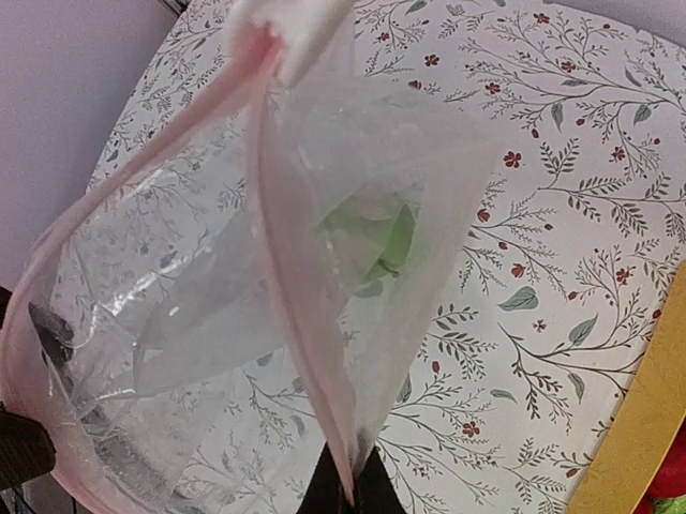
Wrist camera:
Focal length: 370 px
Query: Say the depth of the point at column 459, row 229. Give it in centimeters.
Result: Around 30.3 centimeters.
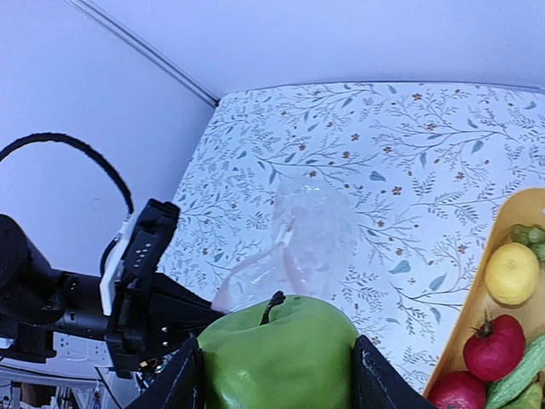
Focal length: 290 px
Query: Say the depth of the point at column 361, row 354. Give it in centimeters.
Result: Around 7.7 centimeters.
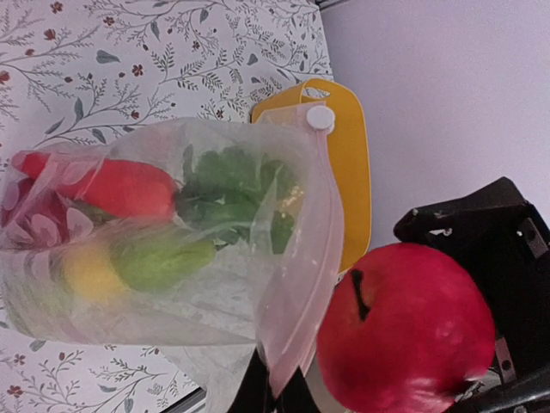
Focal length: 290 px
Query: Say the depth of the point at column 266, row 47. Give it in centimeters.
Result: Around 49.7 centimeters.
